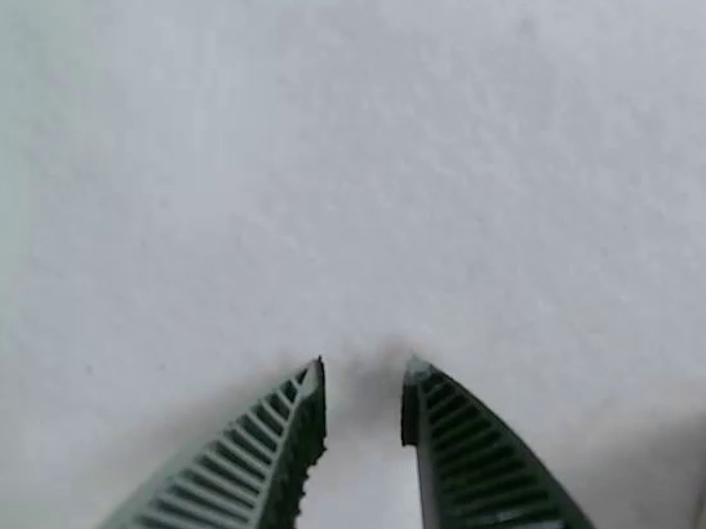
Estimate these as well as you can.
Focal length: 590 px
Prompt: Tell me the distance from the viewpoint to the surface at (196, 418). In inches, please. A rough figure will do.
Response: Around 5 inches.

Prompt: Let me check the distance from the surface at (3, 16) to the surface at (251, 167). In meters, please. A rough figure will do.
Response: Around 0.06 meters.

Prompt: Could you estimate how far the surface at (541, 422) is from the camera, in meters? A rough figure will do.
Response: Around 0.13 meters.

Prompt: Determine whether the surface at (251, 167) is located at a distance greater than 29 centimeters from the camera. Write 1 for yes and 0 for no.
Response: 0

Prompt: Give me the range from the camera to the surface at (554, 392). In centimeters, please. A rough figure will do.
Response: Around 13 centimeters.

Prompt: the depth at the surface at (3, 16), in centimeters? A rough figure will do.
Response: Around 12 centimeters.

